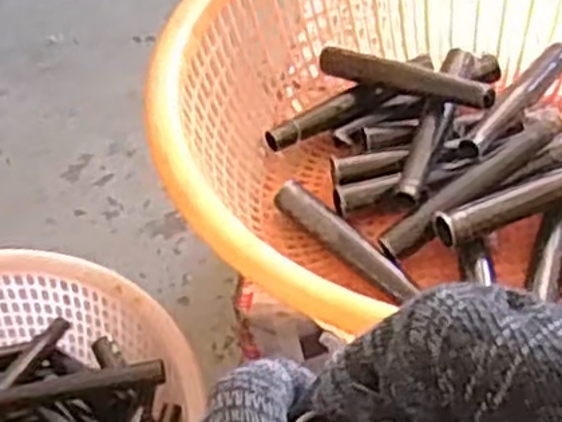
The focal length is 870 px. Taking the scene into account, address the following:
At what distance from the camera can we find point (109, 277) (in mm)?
805

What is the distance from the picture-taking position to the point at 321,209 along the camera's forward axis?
58.0 cm

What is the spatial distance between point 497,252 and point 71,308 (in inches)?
17.48

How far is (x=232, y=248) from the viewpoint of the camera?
435mm

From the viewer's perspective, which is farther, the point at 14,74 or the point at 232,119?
the point at 14,74

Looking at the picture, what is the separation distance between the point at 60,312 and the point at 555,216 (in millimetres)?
497

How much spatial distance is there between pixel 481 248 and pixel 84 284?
0.414 m

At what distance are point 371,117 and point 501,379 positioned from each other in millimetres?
476

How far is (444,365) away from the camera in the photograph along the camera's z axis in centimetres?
20.8

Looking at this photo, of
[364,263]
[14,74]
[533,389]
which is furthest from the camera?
[14,74]

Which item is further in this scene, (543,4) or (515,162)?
(543,4)

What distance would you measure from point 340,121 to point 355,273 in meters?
0.144

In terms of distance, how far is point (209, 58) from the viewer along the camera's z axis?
22.95 inches

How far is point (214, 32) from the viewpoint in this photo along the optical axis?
588 mm

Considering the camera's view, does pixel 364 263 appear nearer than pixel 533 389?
No

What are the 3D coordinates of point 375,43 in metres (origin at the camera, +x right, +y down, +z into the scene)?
(0.075, -0.132, 0.693)

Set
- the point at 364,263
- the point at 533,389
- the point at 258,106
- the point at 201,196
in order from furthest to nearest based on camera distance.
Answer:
the point at 258,106, the point at 364,263, the point at 201,196, the point at 533,389

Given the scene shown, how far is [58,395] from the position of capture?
2.575ft

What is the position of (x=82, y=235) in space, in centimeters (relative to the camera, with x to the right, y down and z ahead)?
(-22.2, 2.8, 100.1)

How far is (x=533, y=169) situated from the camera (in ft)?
1.891

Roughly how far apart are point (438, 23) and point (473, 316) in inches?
20.51

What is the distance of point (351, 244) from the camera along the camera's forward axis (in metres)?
0.561

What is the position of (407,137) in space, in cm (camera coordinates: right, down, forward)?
(9.0, -5.2, 61.8)
